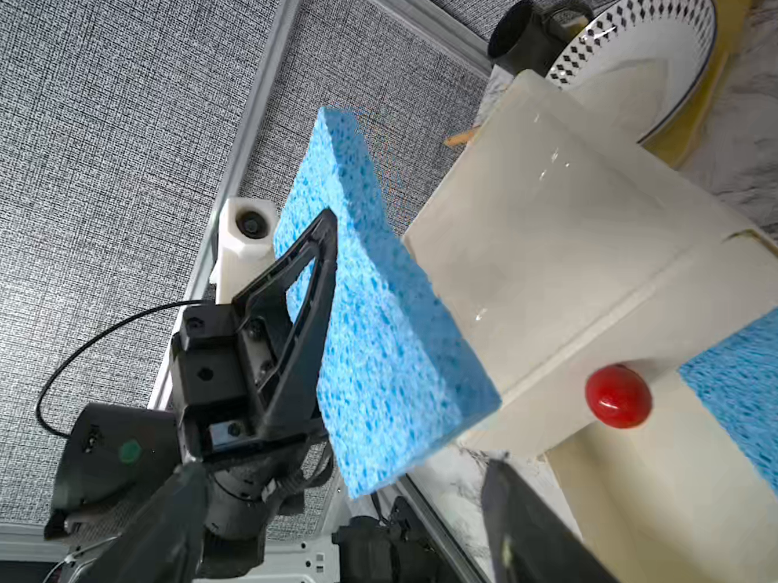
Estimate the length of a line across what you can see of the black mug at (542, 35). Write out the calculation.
True size ≈ 10.1 cm
Opposite edges: (510, 8), (562, 52)
Apparent size = √((562 - 510)² + (52 - 8)²) = 68 px
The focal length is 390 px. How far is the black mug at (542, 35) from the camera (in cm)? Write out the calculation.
Distance = focal length × true size / apparent size = 390 × 10.1 / 68 = 57.9 cm
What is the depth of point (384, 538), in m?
0.509
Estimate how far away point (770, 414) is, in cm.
22.4
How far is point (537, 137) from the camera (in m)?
0.280
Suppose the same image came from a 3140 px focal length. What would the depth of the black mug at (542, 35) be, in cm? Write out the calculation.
Distance = focal length × true size / apparent size = 3140 × 10.1 / 68 = 466.4 cm
